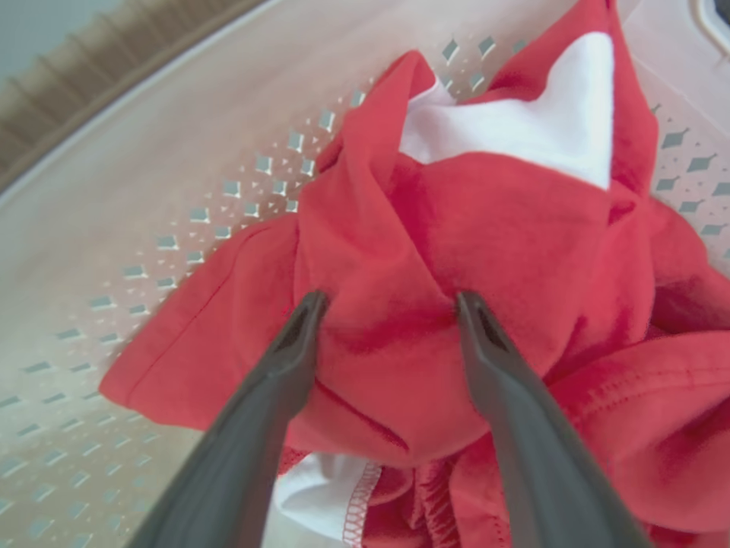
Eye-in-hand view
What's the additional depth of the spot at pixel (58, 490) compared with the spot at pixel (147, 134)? ~43 mm
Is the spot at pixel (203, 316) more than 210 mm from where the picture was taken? Nope
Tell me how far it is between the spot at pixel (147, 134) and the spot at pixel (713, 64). ~162 mm
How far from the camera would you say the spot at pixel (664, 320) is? ~148 mm
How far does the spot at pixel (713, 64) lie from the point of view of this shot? ~100 mm
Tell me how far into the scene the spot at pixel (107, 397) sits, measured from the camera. ~150 mm
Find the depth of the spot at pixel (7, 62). ~225 mm
